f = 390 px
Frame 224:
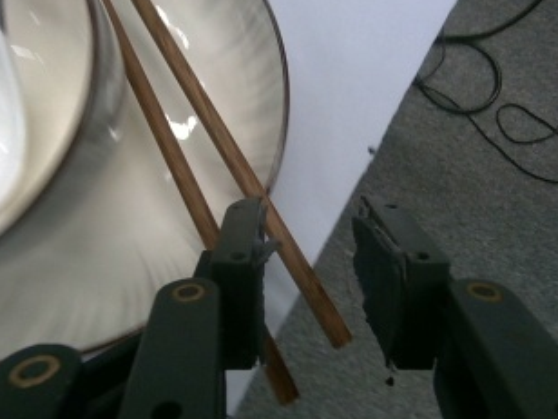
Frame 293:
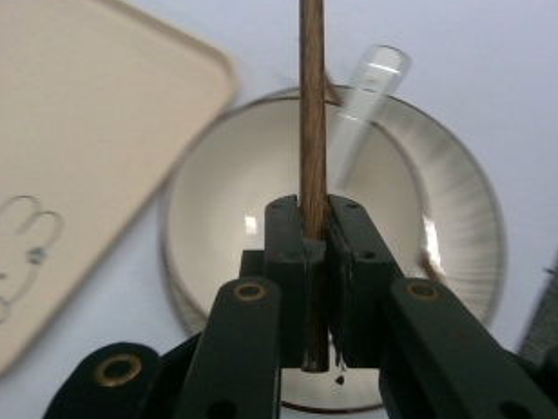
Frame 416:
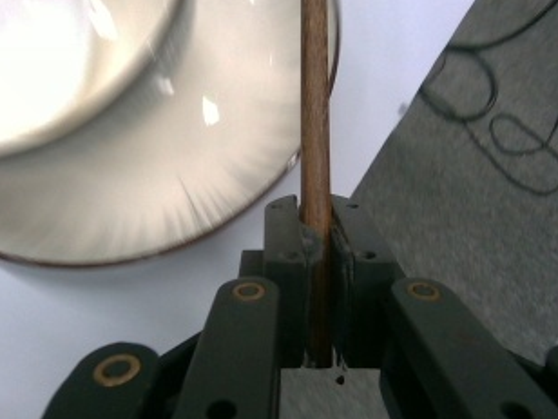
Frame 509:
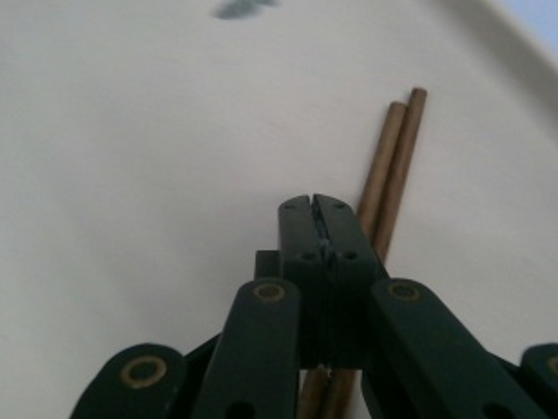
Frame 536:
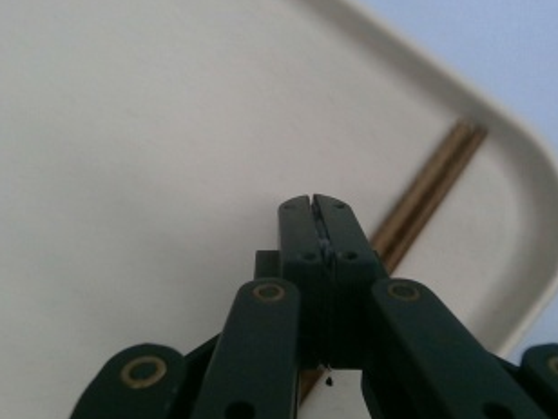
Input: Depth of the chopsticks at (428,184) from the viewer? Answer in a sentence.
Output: The chopsticks at (428,184) appear at a camera distance of 12.0 cm.
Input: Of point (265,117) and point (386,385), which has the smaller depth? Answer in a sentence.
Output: In this photo, of point (265,117) and point (386,385), the one closer to the camera is point (386,385).
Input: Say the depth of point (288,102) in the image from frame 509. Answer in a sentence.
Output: From where the picture was taken, point (288,102) in the image from frame 509 is about 11.5 cm away.
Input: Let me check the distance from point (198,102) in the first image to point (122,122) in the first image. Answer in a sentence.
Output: Taking depth into account, point (198,102) in the first image and point (122,122) in the first image are 3.8 cm apart.
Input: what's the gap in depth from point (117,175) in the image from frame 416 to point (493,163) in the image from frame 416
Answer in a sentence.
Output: From the camera, point (493,163) in the image from frame 416 is more distant than point (117,175) in the image from frame 416 by 71.7 cm.
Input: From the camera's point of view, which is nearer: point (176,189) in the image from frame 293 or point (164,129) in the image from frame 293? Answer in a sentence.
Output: Measured from the camera, the closer of point (176,189) in the image from frame 293 and point (164,129) in the image from frame 293 is point (176,189) in the image from frame 293.
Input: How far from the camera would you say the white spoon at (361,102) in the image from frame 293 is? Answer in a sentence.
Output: The range from the camera to the white spoon at (361,102) in the image from frame 293 is 18.0 cm.
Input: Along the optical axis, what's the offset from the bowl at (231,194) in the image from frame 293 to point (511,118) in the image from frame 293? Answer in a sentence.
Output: Depth-wise, point (511,118) in the image from frame 293 exceeds the bowl at (231,194) in the image from frame 293 by 6.7 cm.
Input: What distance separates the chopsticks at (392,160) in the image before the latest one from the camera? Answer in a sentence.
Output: The estimated depth of the chopsticks at (392,160) in the image before the latest one from the camera is 10.8 cm.
